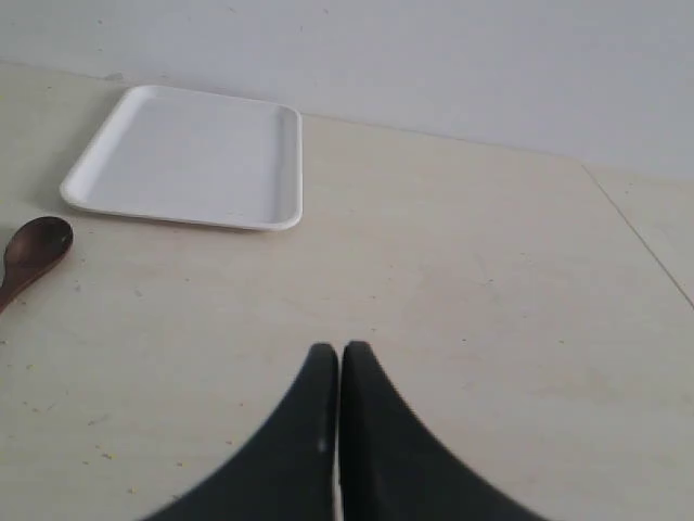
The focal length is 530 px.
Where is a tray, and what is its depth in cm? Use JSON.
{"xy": [191, 157], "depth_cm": 52.9}
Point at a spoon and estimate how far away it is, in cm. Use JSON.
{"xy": [29, 256], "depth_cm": 36.8}
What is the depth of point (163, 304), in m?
0.37
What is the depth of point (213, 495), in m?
0.06
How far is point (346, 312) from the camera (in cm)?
39.3
